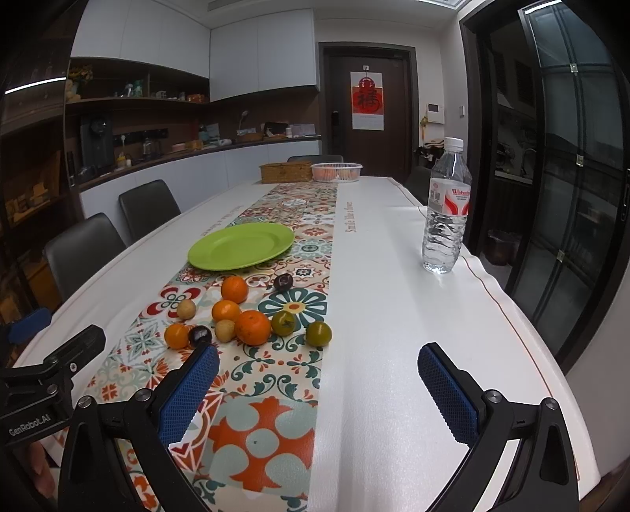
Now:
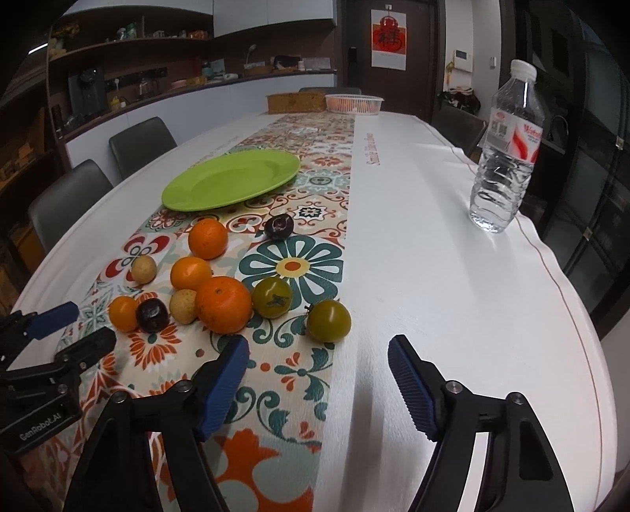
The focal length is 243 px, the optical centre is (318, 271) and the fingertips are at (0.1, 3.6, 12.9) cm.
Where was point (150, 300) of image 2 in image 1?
[199, 326]
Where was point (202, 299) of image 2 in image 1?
[241, 322]
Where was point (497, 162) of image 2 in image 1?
[436, 221]
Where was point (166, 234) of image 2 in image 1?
[197, 286]
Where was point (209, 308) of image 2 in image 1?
[246, 327]
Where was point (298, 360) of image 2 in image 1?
[301, 357]
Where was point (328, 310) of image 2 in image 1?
[318, 327]
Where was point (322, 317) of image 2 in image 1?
[314, 331]
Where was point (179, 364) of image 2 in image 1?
[222, 366]
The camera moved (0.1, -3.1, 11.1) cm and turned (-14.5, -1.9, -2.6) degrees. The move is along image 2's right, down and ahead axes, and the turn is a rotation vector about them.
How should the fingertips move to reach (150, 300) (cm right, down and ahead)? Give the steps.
Match in image 1: (199, 326)
Lens distortion: too large to triangulate
Depth ≈ 15.6 cm
Right of the camera ≈ -13.2 cm
Down from the camera ≈ 2.3 cm
From the fingertips = (right, down, depth) − fingertips = (-13.2, 2.3, 15.6) − (0.1, 3.6, 12.9) = (-13.3, -1.3, 2.7) cm
Is that point where the fingertips would close? no
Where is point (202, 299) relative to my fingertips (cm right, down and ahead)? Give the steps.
Match in image 1: (241, 322)
Lens distortion: too large to triangulate
Depth ≈ 14.6 cm
Right of the camera ≈ -7.6 cm
Down from the camera ≈ 1.9 cm
From the fingertips = (right, down, depth) − fingertips = (-7.6, 1.9, 14.6) − (0.1, 3.6, 12.9) = (-7.7, -1.7, 1.7) cm
Is that point where the fingertips would close? no
